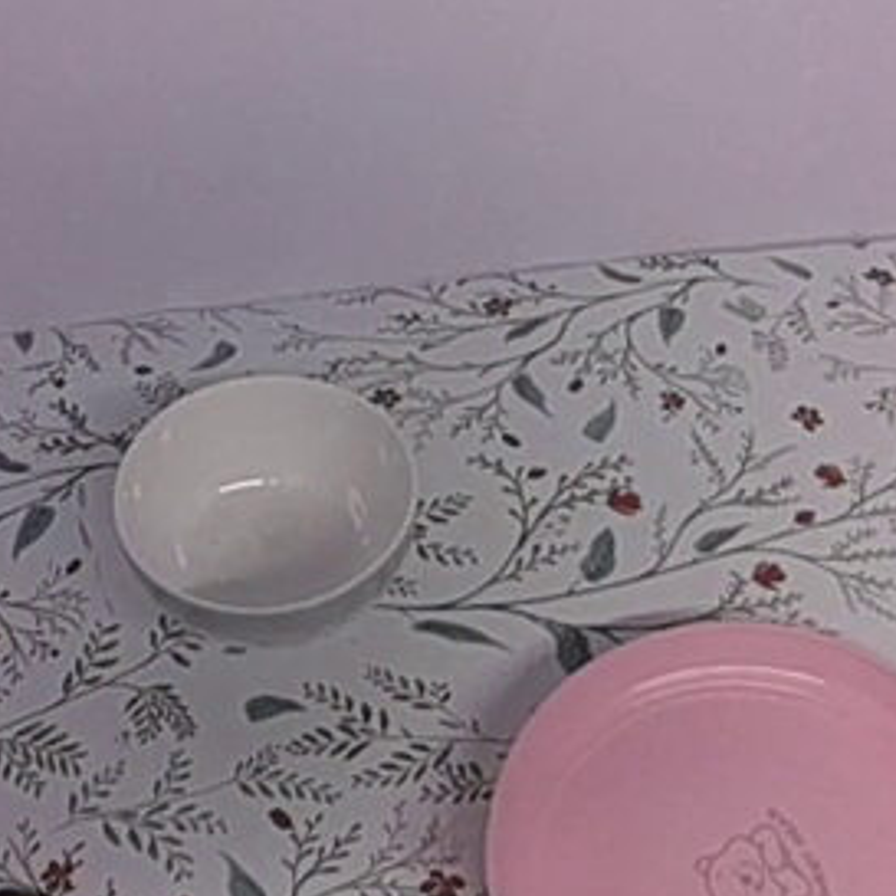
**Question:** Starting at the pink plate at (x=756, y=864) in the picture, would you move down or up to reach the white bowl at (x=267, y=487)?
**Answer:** up

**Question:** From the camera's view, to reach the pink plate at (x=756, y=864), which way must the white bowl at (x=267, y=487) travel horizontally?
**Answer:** right

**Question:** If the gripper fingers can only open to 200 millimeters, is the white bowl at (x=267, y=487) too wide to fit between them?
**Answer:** no

